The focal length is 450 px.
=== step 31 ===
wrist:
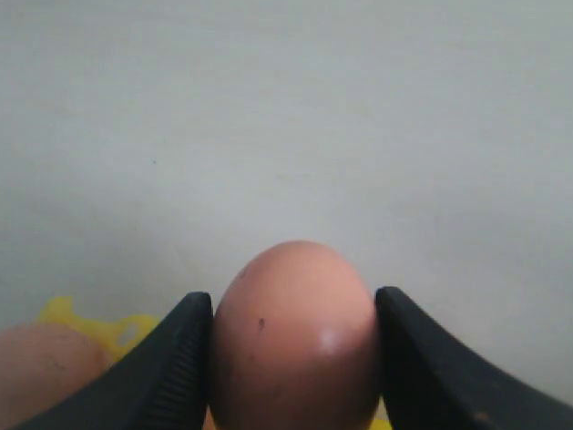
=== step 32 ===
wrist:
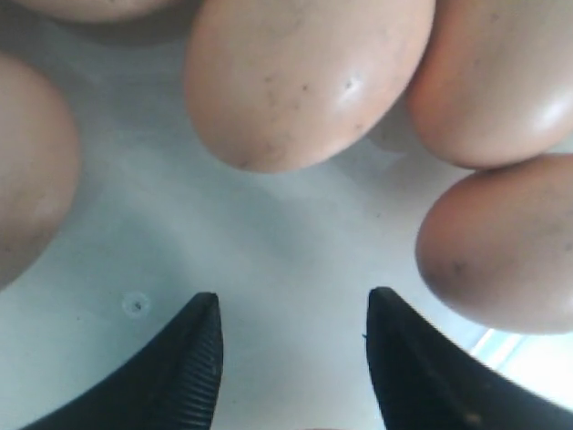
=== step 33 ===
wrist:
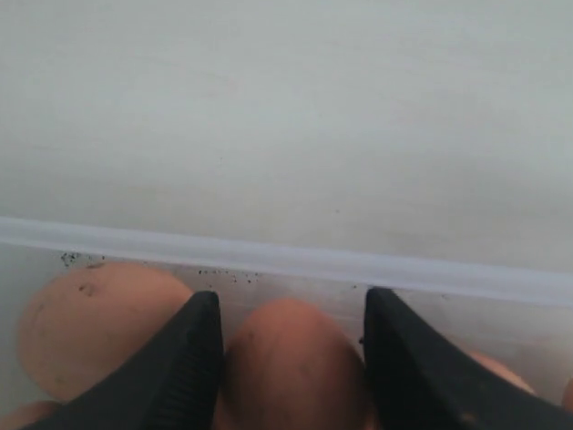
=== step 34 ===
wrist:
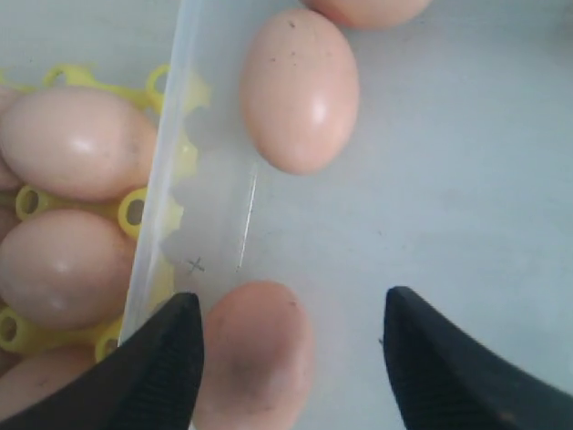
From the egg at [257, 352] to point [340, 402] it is 5.4 centimeters.
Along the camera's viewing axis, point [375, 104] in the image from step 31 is 26.2 centimeters out.
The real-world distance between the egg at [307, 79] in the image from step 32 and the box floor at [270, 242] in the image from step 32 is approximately 6.4 centimeters.
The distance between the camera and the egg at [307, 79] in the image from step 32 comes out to 7.7 centimeters.
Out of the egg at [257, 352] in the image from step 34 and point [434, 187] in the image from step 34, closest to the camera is the egg at [257, 352] in the image from step 34.
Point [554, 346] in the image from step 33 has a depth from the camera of 15.2 centimeters.
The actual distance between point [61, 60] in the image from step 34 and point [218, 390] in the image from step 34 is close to 19.4 centimeters.
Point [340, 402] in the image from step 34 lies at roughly 17.4 centimeters from the camera.
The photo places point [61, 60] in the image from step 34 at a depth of 23.7 centimeters.
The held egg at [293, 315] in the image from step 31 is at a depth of 9.7 centimeters.
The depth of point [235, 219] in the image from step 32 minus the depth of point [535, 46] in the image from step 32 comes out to 4.5 centimeters.
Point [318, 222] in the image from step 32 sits 13.4 centimeters from the camera.
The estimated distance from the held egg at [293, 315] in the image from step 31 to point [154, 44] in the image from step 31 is 31.8 centimeters.
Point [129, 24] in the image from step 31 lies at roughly 37.8 centimeters from the camera.
